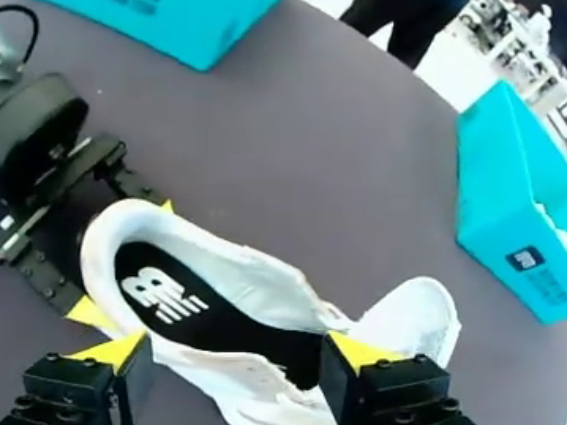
Estimate the distance between the camera and the point at (294, 240). (Unit: m) Digits only.
0.330
Camera distance of the point at (79, 370)? (Unit: m) Digits only.
0.066
What's the distance from my viewpoint to the point at (378, 223)? (Unit: m) Digits only.
0.386
In this picture, how far from the camera is the point at (471, 174)? (Unit: m) Digits only.
0.475
Depth of the point at (487, 139) from the viewer? (Unit: m) Digits only.
0.466
